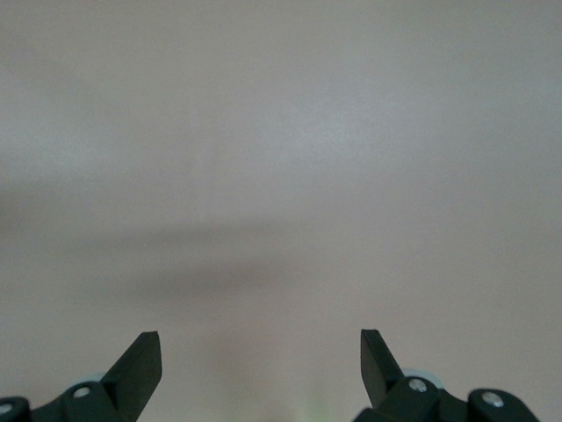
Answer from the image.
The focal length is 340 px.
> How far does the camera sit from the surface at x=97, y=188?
64.8 cm.
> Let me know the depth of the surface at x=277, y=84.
62.2 cm.
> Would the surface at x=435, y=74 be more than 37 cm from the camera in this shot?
Yes.
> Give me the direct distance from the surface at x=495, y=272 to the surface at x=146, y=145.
71.9 cm.
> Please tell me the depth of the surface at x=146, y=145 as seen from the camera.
63.8 cm.
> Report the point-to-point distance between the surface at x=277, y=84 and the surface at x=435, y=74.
29.1 cm.
